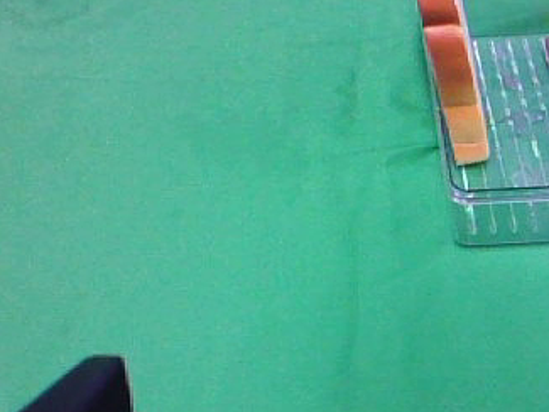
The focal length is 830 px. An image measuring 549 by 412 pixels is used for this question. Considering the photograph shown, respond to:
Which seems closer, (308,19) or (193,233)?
(193,233)

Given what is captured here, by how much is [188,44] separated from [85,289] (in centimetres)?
19.9

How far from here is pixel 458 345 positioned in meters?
0.399

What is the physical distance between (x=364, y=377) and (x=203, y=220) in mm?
131

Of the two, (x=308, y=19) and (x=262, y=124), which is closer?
(x=262, y=124)

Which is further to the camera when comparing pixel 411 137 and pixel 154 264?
pixel 411 137

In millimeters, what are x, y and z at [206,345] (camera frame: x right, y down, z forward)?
(-33, 68, 414)

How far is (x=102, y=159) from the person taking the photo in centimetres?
50.4

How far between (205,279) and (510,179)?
178 mm

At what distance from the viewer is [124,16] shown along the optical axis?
59.4cm

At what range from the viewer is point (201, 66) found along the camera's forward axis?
1.804 ft

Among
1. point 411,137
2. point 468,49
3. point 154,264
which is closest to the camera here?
point 468,49

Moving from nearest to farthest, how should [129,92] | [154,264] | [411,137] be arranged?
[154,264] < [411,137] < [129,92]

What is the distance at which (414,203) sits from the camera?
1.501ft

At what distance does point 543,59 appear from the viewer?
1.714 feet

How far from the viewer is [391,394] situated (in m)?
0.387

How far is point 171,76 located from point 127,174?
8.6 centimetres

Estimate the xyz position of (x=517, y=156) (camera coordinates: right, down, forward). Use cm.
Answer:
(14.0, -2.9, 47.2)

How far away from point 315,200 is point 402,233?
55mm

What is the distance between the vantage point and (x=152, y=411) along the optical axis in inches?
15.56

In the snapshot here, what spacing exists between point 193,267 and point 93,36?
0.216m

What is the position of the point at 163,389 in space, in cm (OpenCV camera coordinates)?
(-5.2, 8.6, 40.2)

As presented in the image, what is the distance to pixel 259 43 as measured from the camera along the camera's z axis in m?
0.561
